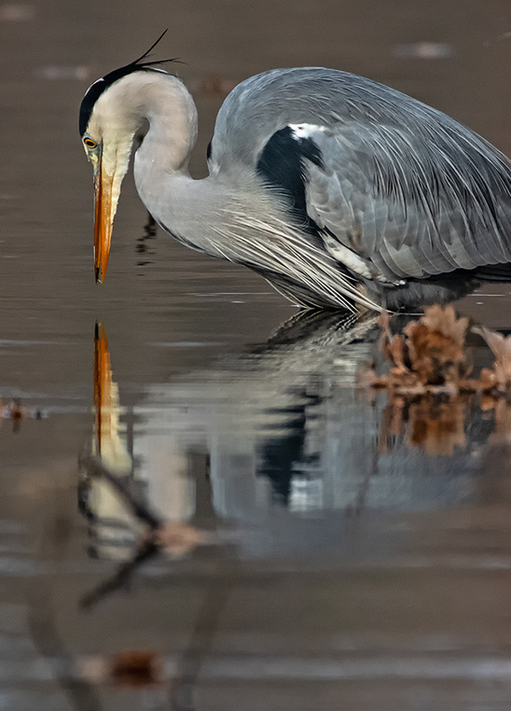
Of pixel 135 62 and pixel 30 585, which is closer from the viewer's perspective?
pixel 30 585

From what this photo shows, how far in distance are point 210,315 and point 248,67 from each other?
16.2m

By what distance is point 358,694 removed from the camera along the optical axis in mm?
9025

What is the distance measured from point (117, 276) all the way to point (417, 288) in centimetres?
215

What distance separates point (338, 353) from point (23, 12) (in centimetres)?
2829

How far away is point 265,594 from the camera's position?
10.3 meters

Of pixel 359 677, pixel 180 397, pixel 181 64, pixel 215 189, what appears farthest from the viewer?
pixel 181 64

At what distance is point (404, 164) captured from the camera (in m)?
18.8

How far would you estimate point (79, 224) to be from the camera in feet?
77.0

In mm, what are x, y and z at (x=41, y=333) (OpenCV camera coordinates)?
(-954, -98, 17468)

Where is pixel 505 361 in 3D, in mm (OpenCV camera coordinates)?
(946, 23, 14813)

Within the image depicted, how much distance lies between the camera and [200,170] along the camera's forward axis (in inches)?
1041

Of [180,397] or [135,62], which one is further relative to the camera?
[135,62]

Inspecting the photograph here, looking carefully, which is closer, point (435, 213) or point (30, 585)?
point (30, 585)

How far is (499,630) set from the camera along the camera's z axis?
9.87 metres

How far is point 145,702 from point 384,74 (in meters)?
24.9

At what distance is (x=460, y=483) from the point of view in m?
12.4

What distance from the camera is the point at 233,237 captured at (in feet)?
60.9

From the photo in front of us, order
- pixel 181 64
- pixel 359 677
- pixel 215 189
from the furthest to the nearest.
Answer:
1. pixel 181 64
2. pixel 215 189
3. pixel 359 677

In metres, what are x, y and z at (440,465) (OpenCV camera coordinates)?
(0.60, 0.36, 12.80)

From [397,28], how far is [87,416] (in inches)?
1057

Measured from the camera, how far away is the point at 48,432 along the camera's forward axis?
13797mm

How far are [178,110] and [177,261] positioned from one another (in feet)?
9.63
